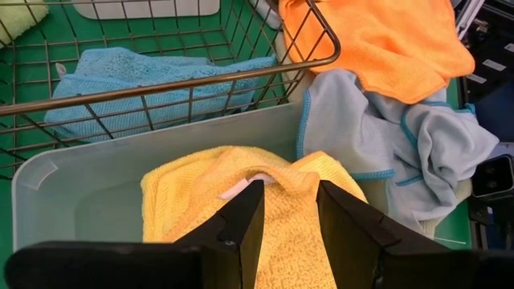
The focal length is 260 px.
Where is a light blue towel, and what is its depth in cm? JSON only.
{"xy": [416, 145], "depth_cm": 29.0}
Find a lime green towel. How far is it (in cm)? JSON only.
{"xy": [17, 18], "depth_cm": 26.8}
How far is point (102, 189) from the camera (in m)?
0.222
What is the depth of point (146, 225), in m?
0.193
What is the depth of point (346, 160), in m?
0.217
